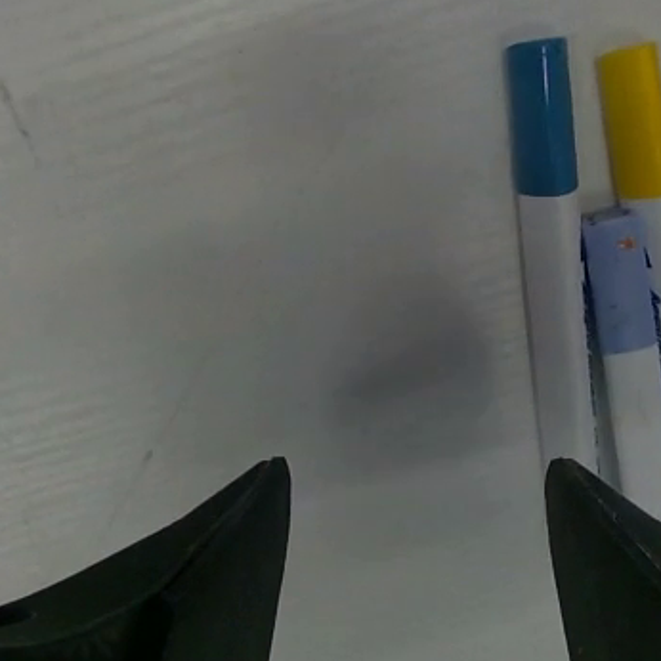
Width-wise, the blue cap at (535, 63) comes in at 1.2 centimeters.
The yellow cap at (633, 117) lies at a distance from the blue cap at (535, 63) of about 2.3 centimeters.
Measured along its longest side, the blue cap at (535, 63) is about 3.0 centimeters.
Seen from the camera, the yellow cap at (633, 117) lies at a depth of 15.4 centimeters.
